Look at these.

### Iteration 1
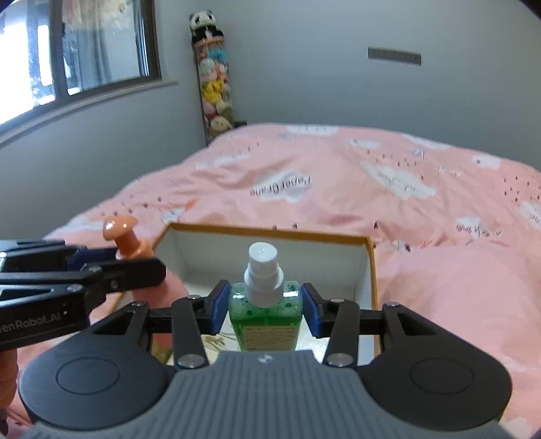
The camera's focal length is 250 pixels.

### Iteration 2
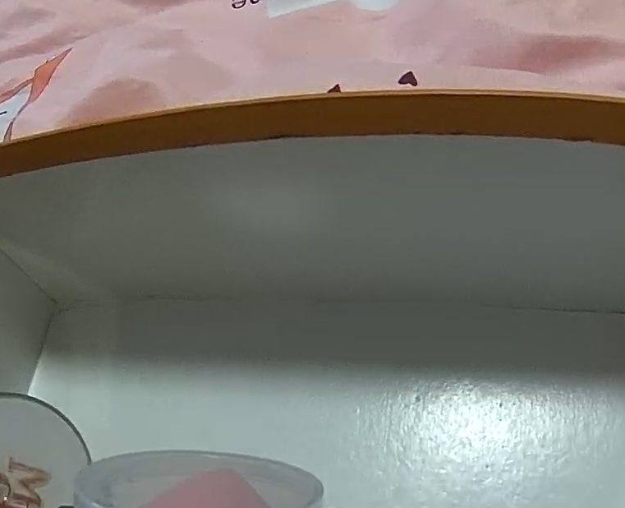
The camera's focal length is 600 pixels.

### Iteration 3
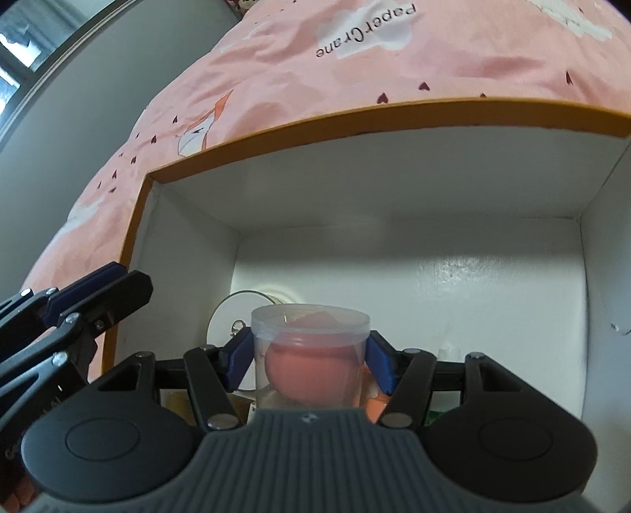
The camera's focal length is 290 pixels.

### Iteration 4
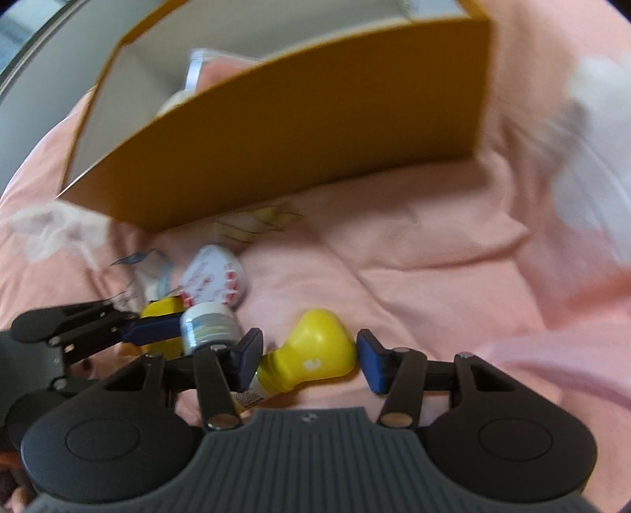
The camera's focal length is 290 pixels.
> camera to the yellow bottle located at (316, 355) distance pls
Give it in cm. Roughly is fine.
13 centimeters
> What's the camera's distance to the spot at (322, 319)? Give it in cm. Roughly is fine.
14 centimeters
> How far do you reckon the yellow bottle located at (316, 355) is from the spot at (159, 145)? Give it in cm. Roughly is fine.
14 centimeters
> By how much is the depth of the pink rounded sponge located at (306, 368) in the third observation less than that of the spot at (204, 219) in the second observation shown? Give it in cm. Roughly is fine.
12 centimeters
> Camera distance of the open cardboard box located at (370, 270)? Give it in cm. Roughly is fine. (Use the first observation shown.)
29 centimeters
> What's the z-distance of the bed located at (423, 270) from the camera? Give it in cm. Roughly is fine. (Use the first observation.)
30 centimeters
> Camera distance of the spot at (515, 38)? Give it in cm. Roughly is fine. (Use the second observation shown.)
35 centimeters
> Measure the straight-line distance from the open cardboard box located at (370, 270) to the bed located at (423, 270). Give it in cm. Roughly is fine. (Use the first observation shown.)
9 centimeters
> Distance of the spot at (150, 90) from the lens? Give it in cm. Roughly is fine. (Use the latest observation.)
26 centimeters
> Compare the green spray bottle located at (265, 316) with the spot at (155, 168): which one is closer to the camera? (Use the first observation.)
the green spray bottle located at (265, 316)
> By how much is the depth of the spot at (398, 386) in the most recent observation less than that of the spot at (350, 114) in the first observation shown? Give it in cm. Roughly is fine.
174 centimeters
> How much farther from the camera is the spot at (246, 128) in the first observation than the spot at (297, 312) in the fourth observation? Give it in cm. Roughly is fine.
110 centimeters
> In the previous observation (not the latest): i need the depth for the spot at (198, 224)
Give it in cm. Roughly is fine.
22 centimeters
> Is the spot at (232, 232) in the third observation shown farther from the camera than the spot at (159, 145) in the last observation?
yes
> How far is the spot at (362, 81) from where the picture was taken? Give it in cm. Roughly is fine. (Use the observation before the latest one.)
28 centimeters
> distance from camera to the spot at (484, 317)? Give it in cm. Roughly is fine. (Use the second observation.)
25 centimeters
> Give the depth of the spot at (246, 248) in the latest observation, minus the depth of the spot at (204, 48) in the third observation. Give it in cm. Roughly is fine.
-109 centimeters
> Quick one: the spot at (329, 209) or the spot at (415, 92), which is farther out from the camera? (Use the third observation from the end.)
the spot at (329, 209)
